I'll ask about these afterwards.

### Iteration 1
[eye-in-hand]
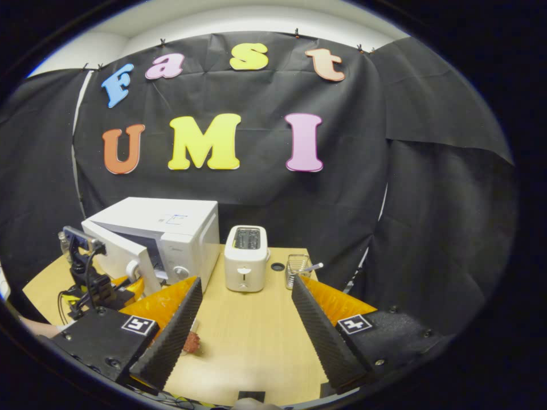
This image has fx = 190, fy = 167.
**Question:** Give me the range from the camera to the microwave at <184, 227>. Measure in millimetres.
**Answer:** 416

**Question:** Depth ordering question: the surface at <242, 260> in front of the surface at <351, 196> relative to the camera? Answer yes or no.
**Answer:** Yes

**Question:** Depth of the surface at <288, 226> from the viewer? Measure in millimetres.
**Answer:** 868

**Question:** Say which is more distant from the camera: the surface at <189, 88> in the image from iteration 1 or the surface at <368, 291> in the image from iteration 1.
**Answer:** surface at <368, 291> in the image from iteration 1

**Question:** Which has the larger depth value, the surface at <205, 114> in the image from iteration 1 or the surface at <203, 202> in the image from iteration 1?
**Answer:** surface at <205, 114> in the image from iteration 1


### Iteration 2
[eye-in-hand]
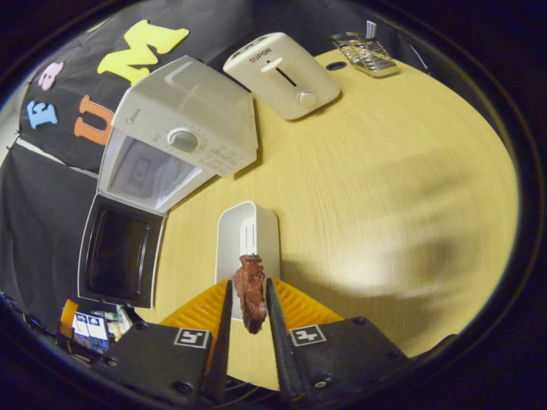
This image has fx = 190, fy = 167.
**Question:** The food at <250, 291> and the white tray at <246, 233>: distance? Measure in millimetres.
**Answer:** 131

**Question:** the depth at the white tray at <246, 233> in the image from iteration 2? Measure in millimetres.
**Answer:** 236


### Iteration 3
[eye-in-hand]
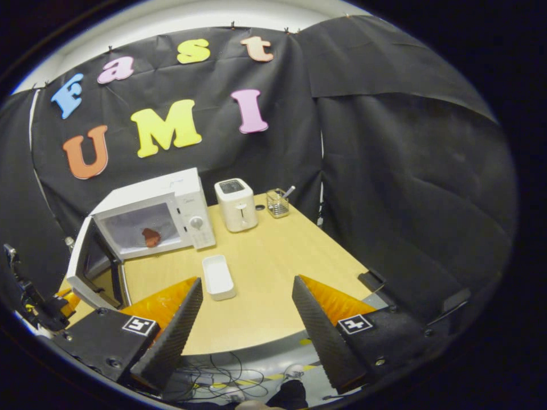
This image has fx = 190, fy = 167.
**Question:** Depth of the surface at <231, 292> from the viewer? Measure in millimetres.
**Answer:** 400

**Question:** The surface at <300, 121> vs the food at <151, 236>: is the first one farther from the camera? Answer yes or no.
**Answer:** Yes


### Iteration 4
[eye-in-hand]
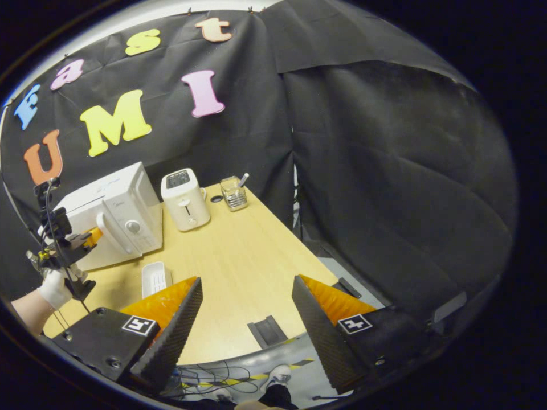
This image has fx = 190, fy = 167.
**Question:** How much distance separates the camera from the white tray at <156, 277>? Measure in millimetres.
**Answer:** 361

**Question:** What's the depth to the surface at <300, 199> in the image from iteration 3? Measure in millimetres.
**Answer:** 1217

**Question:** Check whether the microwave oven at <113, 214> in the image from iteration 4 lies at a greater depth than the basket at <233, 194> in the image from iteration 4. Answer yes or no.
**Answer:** No

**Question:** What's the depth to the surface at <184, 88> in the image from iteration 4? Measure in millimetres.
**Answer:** 619

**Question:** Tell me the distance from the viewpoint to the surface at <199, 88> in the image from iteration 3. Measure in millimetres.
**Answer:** 723

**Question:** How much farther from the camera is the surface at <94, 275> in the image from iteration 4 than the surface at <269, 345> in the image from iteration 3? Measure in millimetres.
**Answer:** 54

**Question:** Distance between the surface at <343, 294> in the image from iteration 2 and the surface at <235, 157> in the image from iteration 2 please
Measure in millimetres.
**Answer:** 261

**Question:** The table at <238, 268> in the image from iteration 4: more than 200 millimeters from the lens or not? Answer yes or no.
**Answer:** Yes

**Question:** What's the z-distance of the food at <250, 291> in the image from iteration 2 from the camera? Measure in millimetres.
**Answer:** 109

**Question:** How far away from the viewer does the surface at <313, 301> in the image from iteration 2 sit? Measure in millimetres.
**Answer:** 100

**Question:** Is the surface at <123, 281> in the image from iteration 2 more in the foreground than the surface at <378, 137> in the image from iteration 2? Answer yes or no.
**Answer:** No

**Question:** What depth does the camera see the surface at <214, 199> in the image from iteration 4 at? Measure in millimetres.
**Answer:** 721

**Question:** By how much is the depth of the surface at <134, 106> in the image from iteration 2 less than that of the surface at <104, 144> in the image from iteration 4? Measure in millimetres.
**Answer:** 392

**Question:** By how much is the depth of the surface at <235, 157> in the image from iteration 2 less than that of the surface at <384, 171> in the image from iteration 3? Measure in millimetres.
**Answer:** 432

